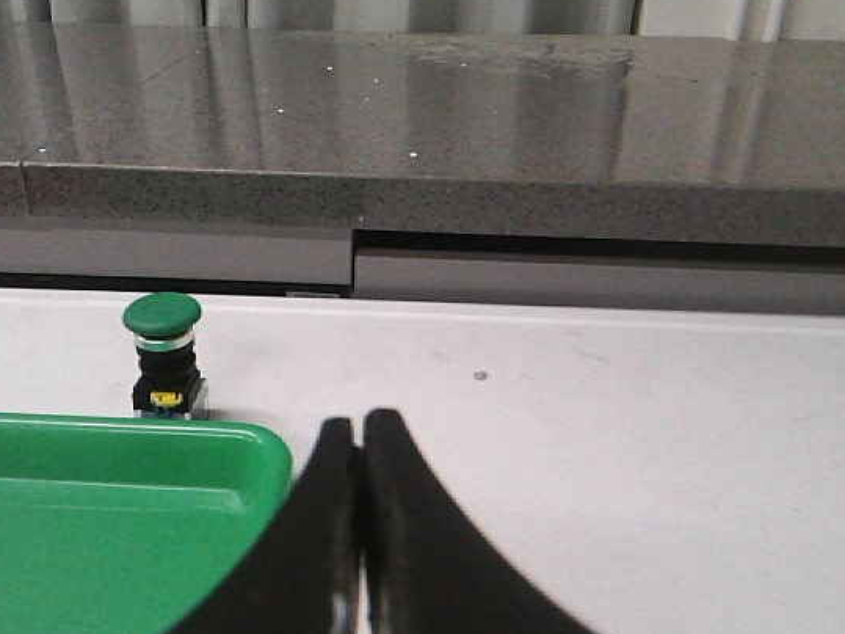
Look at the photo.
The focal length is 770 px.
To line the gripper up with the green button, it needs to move 100 mm to the left.
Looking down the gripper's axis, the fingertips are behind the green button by 249 mm.
